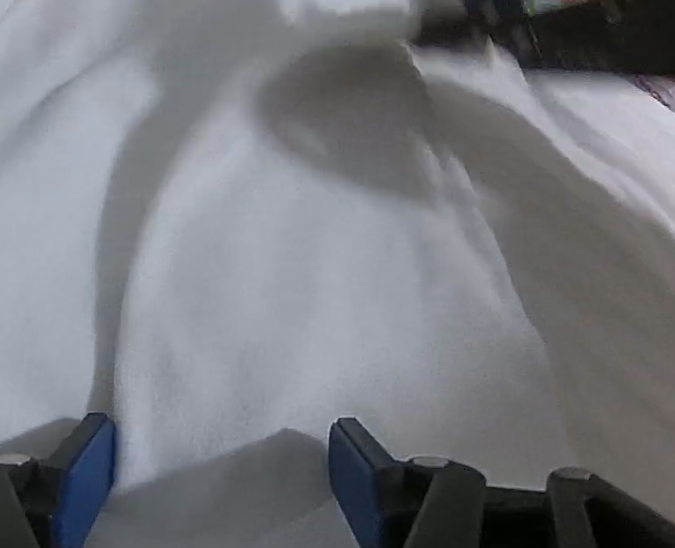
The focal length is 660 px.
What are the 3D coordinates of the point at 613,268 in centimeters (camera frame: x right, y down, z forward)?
(13.3, -0.3, 29.5)

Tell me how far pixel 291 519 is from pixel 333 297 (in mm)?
74

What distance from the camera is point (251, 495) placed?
0.147 m

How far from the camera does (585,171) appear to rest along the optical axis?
0.346 metres

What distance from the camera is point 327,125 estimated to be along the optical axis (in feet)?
0.834

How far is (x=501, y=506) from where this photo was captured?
9.7 cm

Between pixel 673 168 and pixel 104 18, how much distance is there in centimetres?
40.4

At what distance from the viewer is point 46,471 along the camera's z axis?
99 millimetres

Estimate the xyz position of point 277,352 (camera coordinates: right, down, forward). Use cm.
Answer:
(-1.6, 2.1, 17.7)

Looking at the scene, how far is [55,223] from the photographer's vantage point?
174 mm

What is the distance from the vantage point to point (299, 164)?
233 mm

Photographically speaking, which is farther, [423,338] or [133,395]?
[423,338]

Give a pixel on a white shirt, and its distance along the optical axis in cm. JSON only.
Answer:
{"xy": [210, 176], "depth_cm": 20.9}

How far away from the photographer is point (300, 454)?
0.160 meters

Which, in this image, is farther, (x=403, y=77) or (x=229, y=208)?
(x=403, y=77)

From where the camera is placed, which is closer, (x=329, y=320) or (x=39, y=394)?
(x=39, y=394)

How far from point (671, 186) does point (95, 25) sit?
378 millimetres
